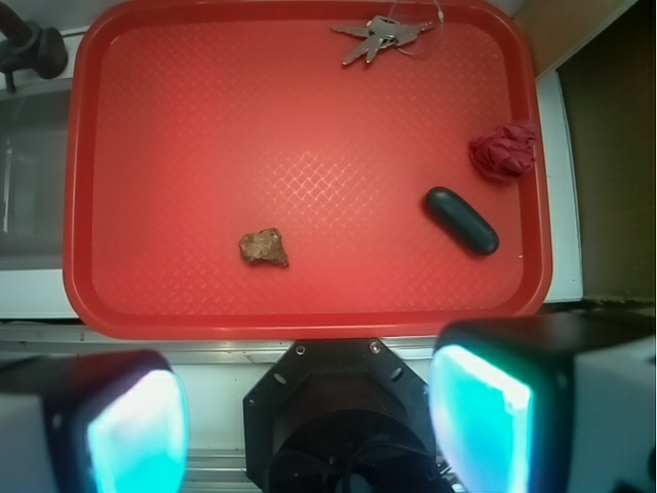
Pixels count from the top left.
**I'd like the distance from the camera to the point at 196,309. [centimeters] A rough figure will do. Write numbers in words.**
twenty-eight centimetres

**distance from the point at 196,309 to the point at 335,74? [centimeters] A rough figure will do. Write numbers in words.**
twenty-four centimetres

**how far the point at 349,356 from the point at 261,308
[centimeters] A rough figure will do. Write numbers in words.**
eight centimetres

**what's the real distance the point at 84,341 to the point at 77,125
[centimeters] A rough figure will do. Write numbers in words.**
nineteen centimetres

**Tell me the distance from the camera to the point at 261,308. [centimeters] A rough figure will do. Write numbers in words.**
twenty-nine centimetres

